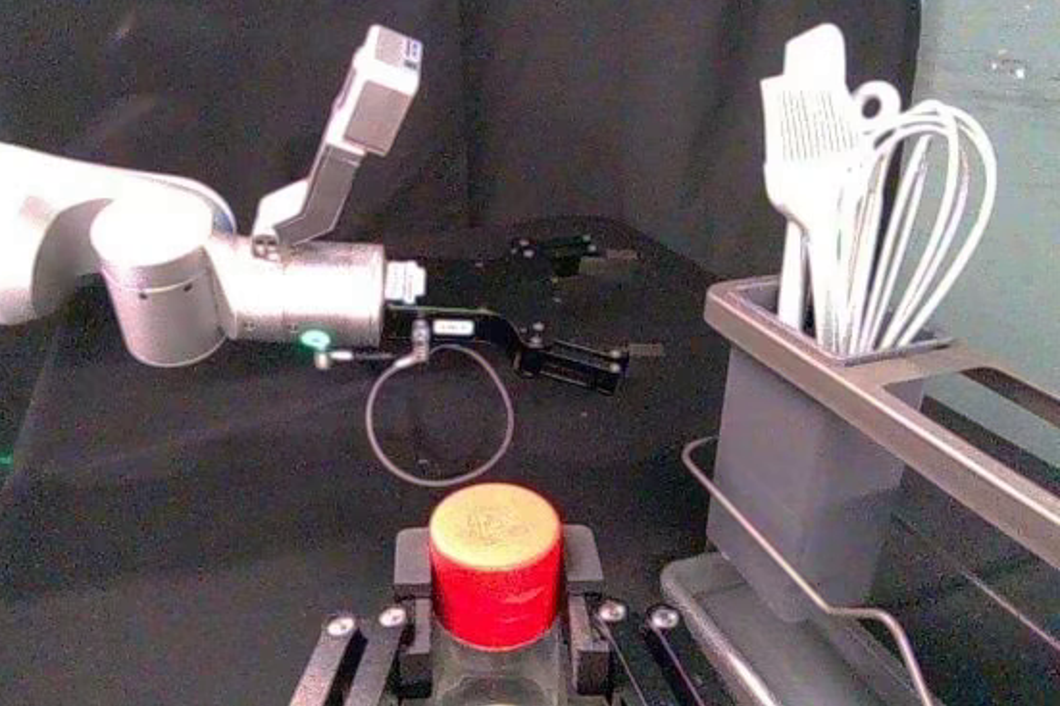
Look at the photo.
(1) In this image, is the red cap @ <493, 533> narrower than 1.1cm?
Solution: no
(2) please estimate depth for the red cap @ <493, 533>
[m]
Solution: 0.143
